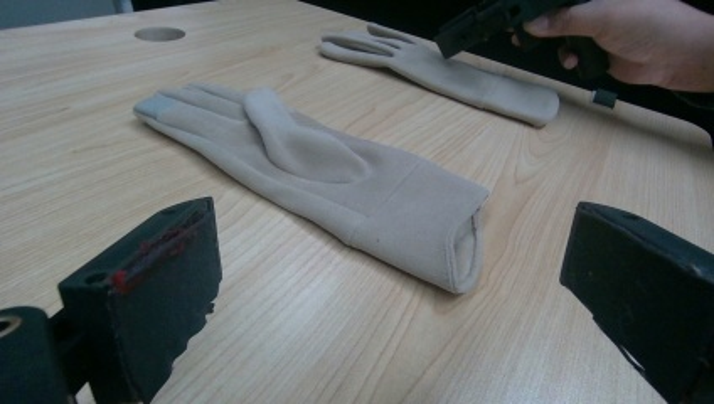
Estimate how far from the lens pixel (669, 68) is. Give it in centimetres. 29.4 centimetres
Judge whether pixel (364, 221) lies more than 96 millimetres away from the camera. yes
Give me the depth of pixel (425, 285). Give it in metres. 0.174 metres
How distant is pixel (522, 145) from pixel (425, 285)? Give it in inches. 6.9 inches
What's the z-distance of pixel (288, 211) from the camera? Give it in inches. 8.0 inches
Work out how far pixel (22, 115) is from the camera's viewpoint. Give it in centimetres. 24.4 centimetres
